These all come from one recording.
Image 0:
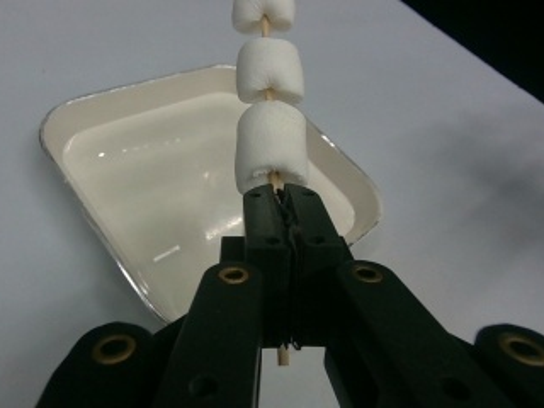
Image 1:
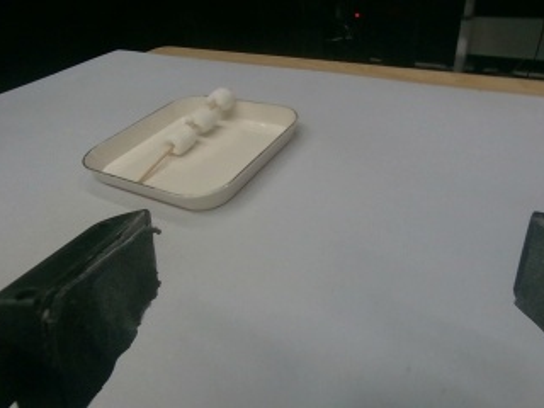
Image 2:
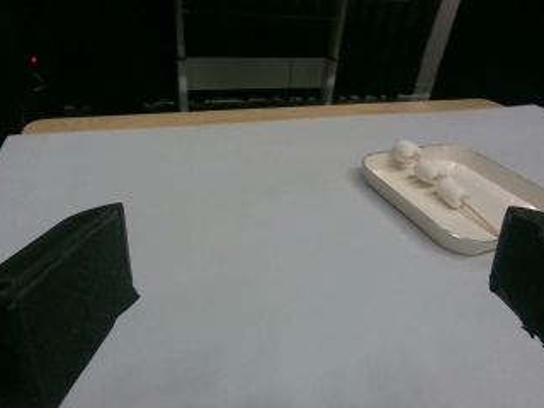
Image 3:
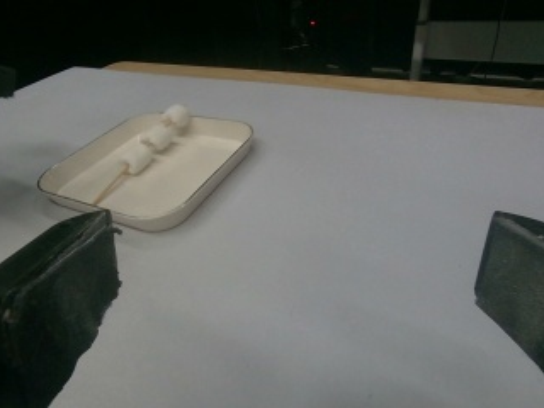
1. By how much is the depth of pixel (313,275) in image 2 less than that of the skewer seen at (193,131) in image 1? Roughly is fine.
98 millimeters
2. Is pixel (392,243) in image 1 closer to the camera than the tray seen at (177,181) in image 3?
Yes
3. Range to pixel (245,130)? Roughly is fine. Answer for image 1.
~362 millimeters
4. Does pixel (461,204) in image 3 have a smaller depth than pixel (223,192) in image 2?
Yes
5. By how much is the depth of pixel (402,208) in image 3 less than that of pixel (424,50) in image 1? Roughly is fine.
1418 millimeters
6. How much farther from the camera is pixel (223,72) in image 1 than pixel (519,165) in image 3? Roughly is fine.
229 millimeters
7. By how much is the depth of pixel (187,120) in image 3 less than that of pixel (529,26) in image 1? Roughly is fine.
966 millimeters
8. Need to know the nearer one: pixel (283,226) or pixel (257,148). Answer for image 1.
Pixel (283,226)
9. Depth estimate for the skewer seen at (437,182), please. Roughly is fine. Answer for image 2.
~358 millimeters
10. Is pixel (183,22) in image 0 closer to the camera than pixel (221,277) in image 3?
No
